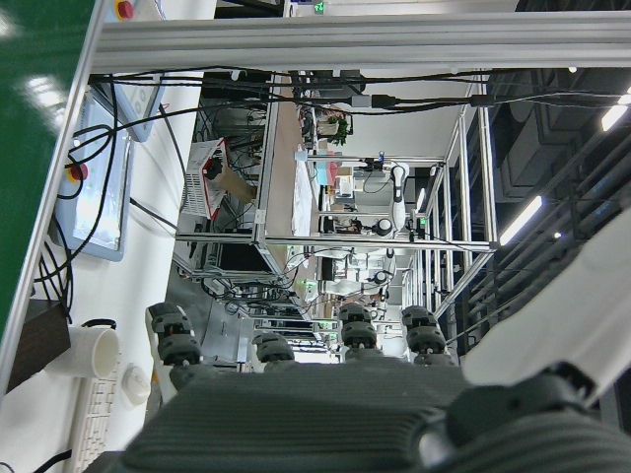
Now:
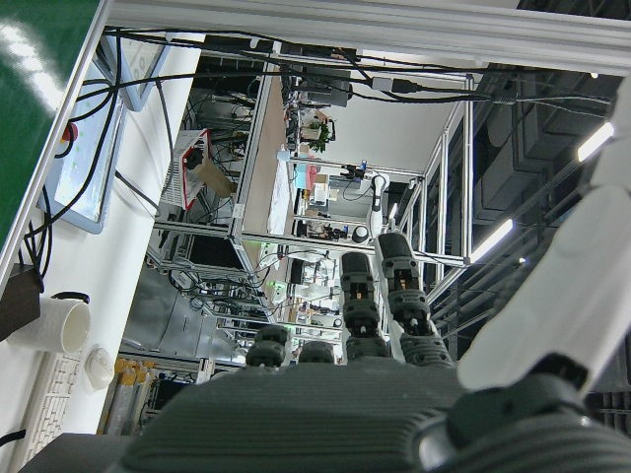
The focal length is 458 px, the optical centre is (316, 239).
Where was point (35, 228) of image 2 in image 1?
[59, 265]
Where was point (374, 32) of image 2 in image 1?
[348, 52]
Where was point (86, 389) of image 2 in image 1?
[125, 406]
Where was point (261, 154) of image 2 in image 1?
[278, 158]
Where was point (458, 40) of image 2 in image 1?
[432, 51]
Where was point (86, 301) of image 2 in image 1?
[113, 326]
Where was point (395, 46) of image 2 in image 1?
[371, 64]
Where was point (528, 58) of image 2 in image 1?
[504, 60]
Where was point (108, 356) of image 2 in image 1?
[143, 373]
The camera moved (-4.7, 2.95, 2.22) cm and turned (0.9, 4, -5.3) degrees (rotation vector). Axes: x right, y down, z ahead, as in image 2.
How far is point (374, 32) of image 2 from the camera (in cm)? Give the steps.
Same point in image 1: (348, 52)
Lens distortion: small
Corrected for the turn = (348, 52) rotated by (-0.9, -4, 5.3) degrees = (333, 63)
Parallax in x = 333 - 374 = -41 px
Pixels from centre = 333 - 316 = 17 px
Depth = (focal length · move right - pixels from centre · move ahead) / parallax = (458 · (-4.7) - 17 · 2.22) / (-41) = (-2152.6 - 37.74) / (-41) = -2190.34 / (-41) = 53.4 cm
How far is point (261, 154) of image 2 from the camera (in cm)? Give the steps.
Same point in image 1: (278, 158)
Lens distortion: small
Corrected for the turn = (278, 158) rotated by (-0.9, -4, 5.3) degrees = (253, 160)
Parallax in x = 253 - 261 = -8 px, too small to triangulate
Estimated depth ≈ 256.3 cm
